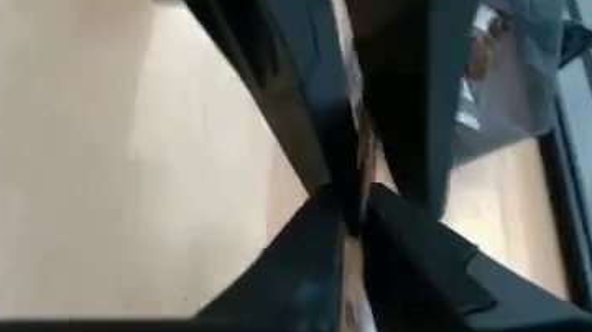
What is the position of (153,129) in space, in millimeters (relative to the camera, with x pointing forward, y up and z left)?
(340, 24, 91)

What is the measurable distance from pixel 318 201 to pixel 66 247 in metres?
0.24

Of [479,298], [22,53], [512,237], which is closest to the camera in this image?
[479,298]

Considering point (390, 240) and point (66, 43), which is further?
point (66, 43)

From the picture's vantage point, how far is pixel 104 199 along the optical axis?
0.31 meters

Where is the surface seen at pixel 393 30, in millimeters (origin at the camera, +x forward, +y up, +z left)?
(135, 35, -25)

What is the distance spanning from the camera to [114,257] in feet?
0.99

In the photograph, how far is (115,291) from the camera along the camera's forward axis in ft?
0.97

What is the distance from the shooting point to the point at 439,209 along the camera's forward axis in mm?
127

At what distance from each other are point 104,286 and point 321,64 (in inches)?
9.13

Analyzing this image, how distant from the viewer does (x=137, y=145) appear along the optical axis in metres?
0.33

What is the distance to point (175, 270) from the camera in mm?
312

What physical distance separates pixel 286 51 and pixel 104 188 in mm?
238

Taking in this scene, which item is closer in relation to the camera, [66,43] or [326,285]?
[326,285]

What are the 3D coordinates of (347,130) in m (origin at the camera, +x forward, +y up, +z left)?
(0.113, 0.008, -0.011)

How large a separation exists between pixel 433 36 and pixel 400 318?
68 mm

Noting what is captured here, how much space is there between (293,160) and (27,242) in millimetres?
221

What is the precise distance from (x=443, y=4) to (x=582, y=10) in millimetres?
2544

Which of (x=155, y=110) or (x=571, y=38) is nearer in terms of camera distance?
(x=155, y=110)

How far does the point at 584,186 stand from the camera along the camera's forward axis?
445 mm

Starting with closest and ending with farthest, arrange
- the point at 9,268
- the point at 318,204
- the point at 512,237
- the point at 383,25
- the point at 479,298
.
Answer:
the point at 479,298 < the point at 318,204 < the point at 383,25 < the point at 9,268 < the point at 512,237

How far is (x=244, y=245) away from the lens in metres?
0.33

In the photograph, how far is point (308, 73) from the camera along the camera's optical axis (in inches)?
4.24
